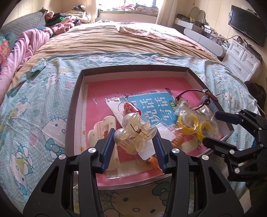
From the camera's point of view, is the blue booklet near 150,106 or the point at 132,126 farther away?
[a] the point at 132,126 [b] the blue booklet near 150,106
[b]
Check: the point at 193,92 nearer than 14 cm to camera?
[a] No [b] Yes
[a]
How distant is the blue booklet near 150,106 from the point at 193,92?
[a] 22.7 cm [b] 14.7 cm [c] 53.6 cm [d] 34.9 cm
[b]
